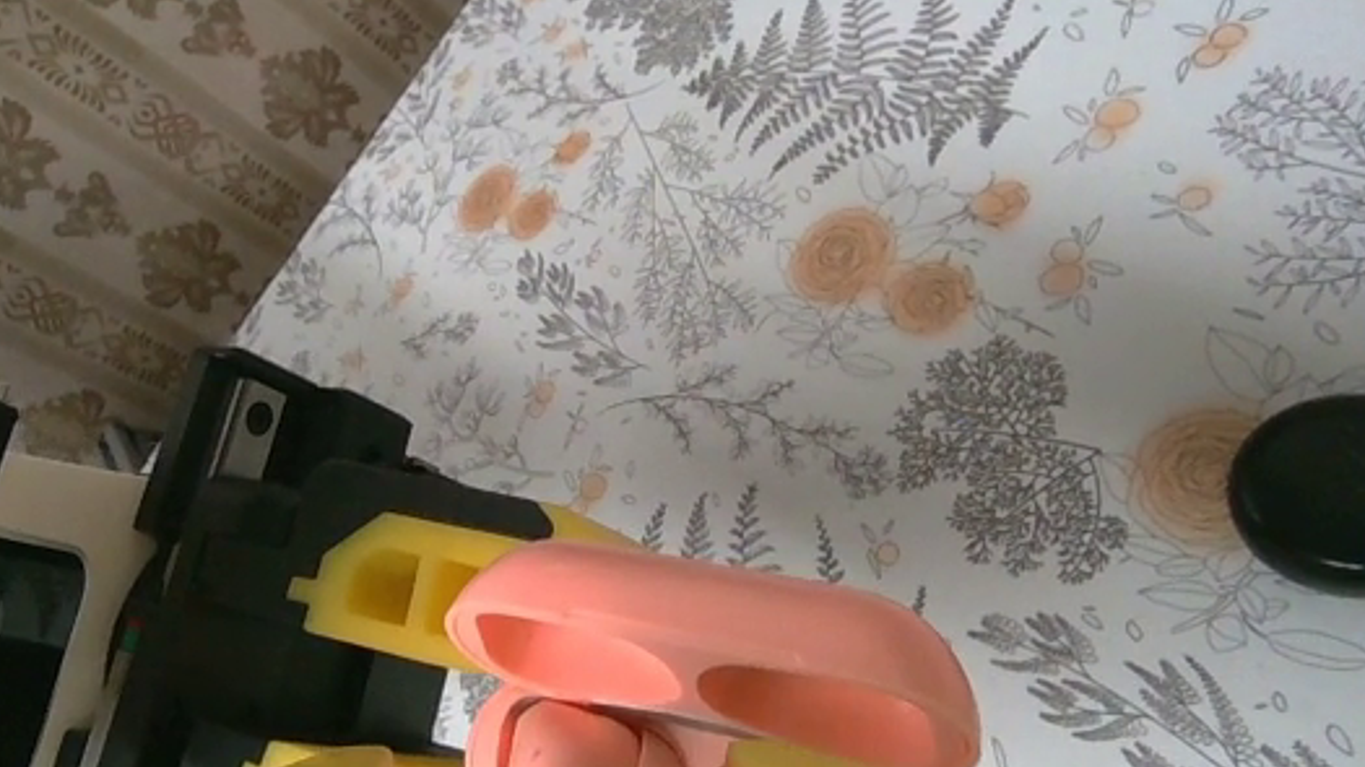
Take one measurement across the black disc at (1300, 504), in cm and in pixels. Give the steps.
Real span ≈ 4.4 cm
Edge pixels: (1300, 404), (1300, 583)
Apparent span = 583 - 404 = 179 px
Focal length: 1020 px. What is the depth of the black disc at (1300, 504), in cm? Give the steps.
Depth = focal length × real span / apparent span = 1020 × 4.4 / 179 = 25.1 cm
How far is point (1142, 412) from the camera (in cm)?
28.7
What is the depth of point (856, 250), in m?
0.37
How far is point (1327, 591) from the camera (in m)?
0.24
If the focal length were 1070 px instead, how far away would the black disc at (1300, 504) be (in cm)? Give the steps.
Depth = focal length × real span / apparent span = 1070 × 4.4 / 179 = 26.3 cm
